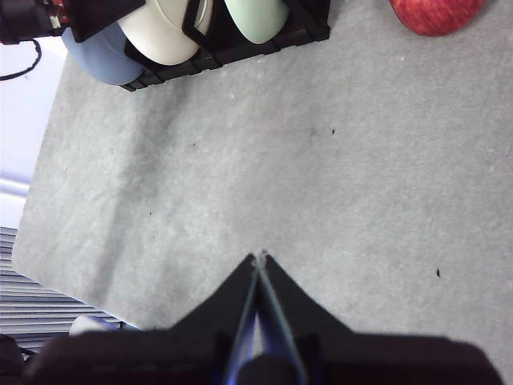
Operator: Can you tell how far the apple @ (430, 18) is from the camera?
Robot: 29.0 cm.
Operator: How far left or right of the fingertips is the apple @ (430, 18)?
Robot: Right by 13.4 cm.
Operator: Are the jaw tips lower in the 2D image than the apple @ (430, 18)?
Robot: Yes.
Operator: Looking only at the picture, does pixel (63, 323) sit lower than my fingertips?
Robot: Yes.
